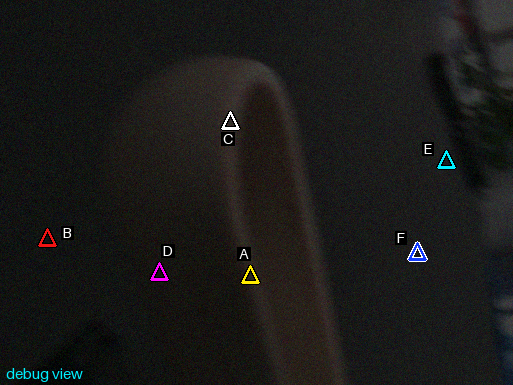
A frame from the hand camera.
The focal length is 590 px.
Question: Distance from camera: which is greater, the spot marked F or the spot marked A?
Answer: the spot marked F

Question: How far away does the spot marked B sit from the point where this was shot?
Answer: about 0.165 m

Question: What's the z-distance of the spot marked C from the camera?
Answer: about 0.071 m

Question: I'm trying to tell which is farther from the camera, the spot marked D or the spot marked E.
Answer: the spot marked E

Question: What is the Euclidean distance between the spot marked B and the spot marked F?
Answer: about 0.487 m

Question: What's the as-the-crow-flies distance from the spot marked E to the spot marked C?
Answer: about 1.118 m

